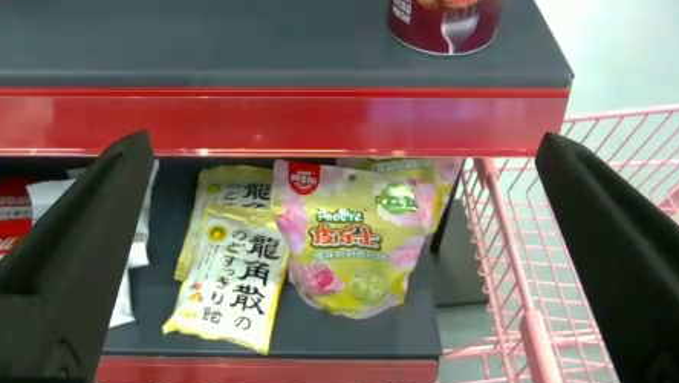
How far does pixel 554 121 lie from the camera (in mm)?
291

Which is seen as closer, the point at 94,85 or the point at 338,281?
the point at 94,85

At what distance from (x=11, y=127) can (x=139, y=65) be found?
0.083 m

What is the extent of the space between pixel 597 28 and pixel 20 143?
2144 mm

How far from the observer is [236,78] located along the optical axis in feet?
0.892

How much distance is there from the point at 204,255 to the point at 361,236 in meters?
0.222

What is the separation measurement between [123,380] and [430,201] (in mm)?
427

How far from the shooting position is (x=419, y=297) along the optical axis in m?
0.651

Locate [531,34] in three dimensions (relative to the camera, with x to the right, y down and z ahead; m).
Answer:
(0.114, -0.094, 0.306)

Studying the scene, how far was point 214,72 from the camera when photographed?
0.272 metres

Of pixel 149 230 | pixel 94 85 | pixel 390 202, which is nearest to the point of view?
pixel 94 85

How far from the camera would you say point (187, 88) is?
272 mm

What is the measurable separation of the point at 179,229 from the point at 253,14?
0.452 m

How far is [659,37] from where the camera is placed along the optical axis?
6.387 feet

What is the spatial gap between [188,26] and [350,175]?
0.869ft

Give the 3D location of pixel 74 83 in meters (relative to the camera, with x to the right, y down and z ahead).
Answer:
(-0.149, -0.060, 0.269)

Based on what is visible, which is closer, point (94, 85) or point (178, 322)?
point (94, 85)

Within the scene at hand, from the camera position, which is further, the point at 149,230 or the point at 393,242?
the point at 149,230

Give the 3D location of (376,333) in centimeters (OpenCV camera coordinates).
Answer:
(4.3, 17.1, 62.2)

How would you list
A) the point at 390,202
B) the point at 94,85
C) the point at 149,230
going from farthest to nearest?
the point at 149,230 > the point at 390,202 > the point at 94,85

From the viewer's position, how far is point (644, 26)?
198.9cm

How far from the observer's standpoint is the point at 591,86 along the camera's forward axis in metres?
1.760

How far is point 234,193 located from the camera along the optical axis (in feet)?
2.340
